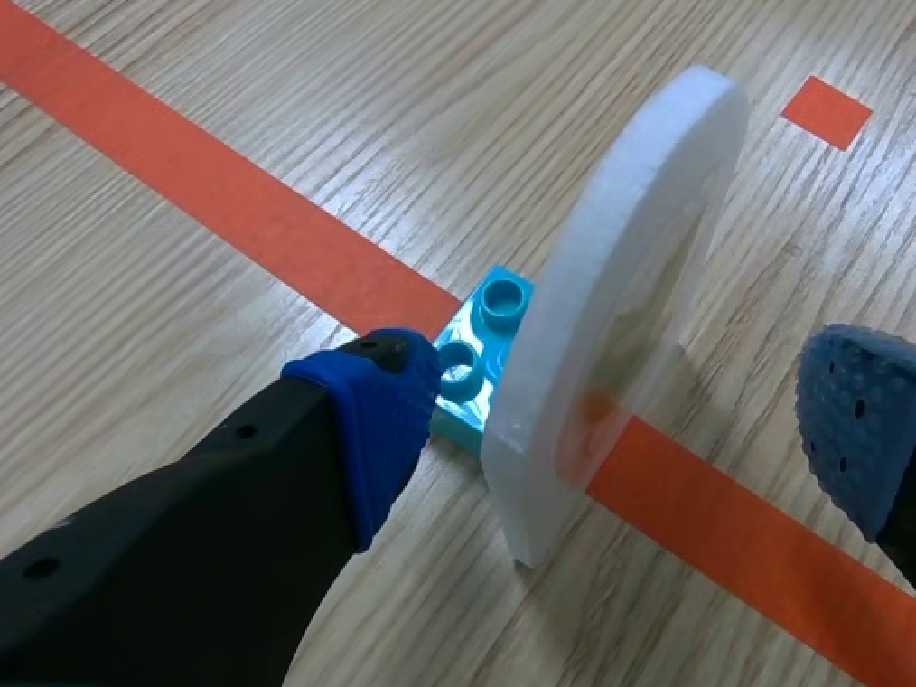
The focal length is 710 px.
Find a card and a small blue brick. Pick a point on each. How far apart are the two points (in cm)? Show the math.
Card: at (611, 319), depth ≈ 8.6 cm
Small blue brick: at (486, 357), depth ≈ 13.5 cm
Difference across the image ≈ 2.1 cm
Depth difference = 13.5 - 8.6 = 4.9 cm
Total distance = √(difference across the image² + depth difference²) = √(2.1² + 4.9²) = 5.3 cm
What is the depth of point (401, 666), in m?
0.130
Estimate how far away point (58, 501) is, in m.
0.139
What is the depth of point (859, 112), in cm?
19.7
